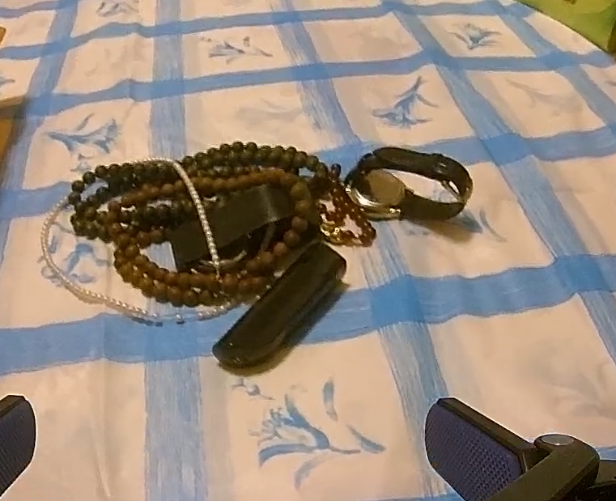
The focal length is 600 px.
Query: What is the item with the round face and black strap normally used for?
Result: It is worn on the wrist to tell the time.
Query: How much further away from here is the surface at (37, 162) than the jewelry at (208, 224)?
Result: Roughly 7.4 cm
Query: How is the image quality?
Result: Slightly soft and grainy, with warm lighting.
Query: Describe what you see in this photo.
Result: A pile of beaded strands in dark, brown and white colours lies on a white cloth with blue stripes and floral prints. A watch with a black strap sits to the right of the pile, and a long black object lies in front of it. The tips of a gripper show at the lower left and right corners.
